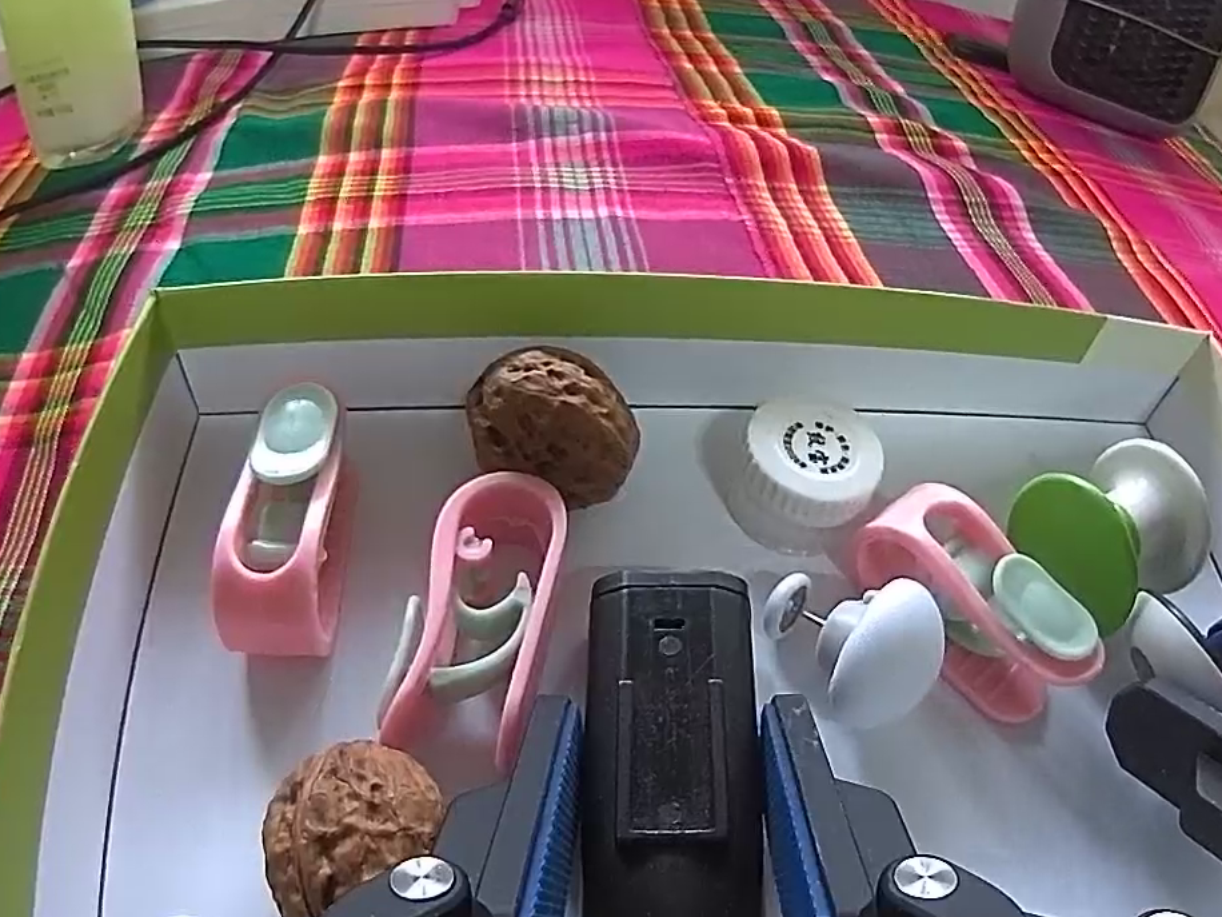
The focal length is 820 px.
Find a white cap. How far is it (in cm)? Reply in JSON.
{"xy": [813, 457], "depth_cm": 14.9}
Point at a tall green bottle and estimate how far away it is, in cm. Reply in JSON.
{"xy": [86, 30], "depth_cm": 18.4}
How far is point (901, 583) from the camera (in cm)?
12.8
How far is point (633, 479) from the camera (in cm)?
16.3
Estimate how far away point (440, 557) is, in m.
0.127
